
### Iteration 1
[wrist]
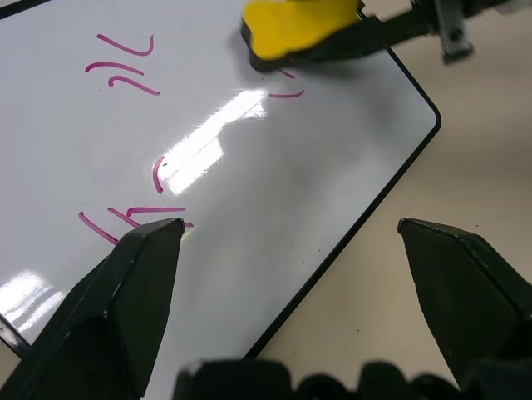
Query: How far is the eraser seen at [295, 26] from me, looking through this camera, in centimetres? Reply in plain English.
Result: The camera is separated from the eraser seen at [295, 26] by 18.7 cm.
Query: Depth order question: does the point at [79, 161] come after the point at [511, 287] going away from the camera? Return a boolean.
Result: true
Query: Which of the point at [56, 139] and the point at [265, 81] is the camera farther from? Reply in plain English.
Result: Depth comparison of the point at [56, 139] and the point at [265, 81]: the farther is the point at [265, 81].

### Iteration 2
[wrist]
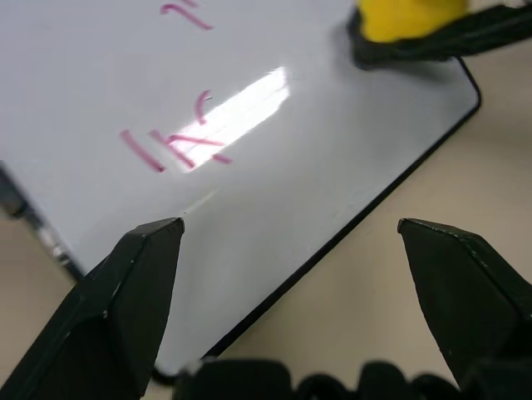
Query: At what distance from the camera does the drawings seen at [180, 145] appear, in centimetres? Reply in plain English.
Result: The drawings seen at [180, 145] are at a depth of 15.2 cm.

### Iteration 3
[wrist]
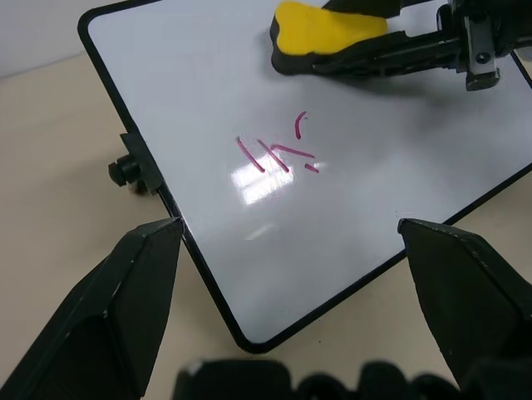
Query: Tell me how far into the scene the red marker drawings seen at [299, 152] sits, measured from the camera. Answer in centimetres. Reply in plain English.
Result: Relative to the camera, the red marker drawings seen at [299, 152] sit at a depth of 18.8 cm.
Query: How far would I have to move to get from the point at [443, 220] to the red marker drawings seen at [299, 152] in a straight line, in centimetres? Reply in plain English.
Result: The direct distance between the point at [443, 220] and the red marker drawings seen at [299, 152] works out to 10.0 cm.
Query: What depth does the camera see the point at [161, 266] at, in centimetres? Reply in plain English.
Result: From the viewpoint of this photo, the point at [161, 266] is 8.5 cm away.
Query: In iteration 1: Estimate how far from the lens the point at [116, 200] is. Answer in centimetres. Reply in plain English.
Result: In camera coordinates, the point at [116, 200] has a depth of 15.2 cm.
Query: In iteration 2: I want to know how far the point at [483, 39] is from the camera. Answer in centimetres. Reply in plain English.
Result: From the lens, the point at [483, 39] is about 16.1 cm away.

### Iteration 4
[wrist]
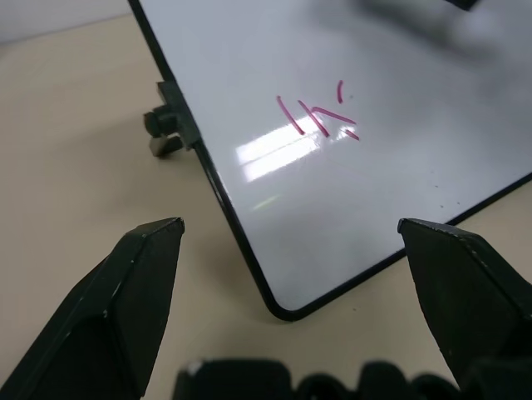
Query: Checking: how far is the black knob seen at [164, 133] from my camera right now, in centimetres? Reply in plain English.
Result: The scene depth at the black knob seen at [164, 133] is 14.9 cm.
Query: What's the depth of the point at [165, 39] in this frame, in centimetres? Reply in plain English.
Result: Seen from the camera, the point at [165, 39] lies at a depth of 16.2 cm.
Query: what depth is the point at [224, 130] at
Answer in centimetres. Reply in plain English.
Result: The distance from the camera to the point at [224, 130] is 16.2 cm.
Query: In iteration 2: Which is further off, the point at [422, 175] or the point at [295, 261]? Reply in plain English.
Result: Of the point at [422, 175] and the point at [295, 261], the camera is farther from the point at [422, 175].
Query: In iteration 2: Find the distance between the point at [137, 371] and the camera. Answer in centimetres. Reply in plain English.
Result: Along the camera's viewing axis, the point at [137, 371] is 6.7 cm out.
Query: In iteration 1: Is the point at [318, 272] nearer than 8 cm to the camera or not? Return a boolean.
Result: false
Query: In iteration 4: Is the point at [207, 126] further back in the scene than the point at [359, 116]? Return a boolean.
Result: false
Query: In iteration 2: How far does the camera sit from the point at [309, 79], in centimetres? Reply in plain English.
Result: Along the camera's viewing axis, the point at [309, 79] is 18.7 cm out.
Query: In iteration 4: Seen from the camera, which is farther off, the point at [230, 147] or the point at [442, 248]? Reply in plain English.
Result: Of the point at [230, 147] and the point at [442, 248], the one farther from the camera is the point at [230, 147].
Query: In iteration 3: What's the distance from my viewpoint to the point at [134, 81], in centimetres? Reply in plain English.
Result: From the look of it, the point at [134, 81] is 17.1 cm from the camera.
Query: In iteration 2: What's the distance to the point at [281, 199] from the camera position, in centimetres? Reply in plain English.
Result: The distance from the camera to the point at [281, 199] is 16.7 cm.
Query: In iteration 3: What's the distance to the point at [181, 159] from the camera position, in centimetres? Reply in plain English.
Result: The point at [181, 159] lies at roughly 17.0 cm from the camera.
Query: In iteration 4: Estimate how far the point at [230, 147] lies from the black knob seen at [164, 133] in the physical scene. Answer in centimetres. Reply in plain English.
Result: The distance from the black knob seen at [164, 133] to the point at [230, 147] is 3.2 cm.
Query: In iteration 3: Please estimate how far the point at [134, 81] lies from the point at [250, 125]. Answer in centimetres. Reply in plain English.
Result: The segment joining the point at [134, 81] and the point at [250, 125] has a length of 6.5 cm.
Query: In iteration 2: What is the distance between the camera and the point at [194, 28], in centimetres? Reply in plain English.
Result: The point at [194, 28] sits 16.6 cm from the camera.
